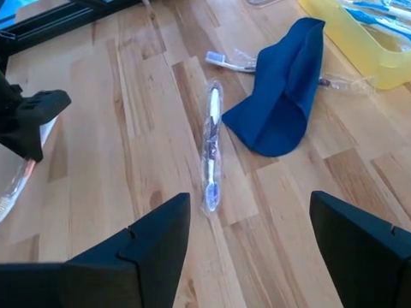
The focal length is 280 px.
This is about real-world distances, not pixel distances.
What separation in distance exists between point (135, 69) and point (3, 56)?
32.6 centimetres

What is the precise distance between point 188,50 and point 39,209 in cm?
31.9

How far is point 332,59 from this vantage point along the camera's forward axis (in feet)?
1.210

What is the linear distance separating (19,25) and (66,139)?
35.8 centimetres

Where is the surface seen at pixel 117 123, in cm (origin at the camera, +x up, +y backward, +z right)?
(4.5, -42.2, -12.9)

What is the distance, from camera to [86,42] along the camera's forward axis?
55.7cm

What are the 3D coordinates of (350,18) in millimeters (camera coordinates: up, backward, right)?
(160, -311, 171)

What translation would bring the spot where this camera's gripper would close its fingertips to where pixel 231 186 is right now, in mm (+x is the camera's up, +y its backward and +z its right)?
(-20, -212, 11)

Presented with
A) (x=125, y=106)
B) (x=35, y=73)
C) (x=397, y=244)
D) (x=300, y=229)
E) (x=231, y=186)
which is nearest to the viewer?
(x=397, y=244)

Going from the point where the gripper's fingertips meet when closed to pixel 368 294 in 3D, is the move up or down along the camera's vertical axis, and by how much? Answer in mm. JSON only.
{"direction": "down", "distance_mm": 17}

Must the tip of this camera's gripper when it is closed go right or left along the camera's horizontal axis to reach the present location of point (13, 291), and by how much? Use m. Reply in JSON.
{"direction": "left", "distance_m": 0.044}

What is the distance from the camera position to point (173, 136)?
15.01 inches

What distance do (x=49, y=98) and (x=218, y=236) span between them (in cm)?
25.8

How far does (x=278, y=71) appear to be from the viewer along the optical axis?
344mm

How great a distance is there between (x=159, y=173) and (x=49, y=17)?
0.481 metres

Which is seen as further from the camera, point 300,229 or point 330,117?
point 330,117

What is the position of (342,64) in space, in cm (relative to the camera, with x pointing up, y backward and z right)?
(12.1, -36.0, 18.5)

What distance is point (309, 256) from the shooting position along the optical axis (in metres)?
0.261

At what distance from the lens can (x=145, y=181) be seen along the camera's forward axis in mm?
357

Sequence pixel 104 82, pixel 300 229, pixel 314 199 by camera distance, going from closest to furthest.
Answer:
pixel 314 199 < pixel 300 229 < pixel 104 82

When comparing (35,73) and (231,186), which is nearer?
(231,186)

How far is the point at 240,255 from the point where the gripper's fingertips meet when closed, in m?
0.193

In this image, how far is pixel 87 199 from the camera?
0.369 meters

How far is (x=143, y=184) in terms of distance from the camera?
14.01 inches

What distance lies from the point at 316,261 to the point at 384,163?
0.129 m

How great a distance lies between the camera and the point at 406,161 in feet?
0.905

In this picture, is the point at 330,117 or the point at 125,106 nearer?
the point at 330,117
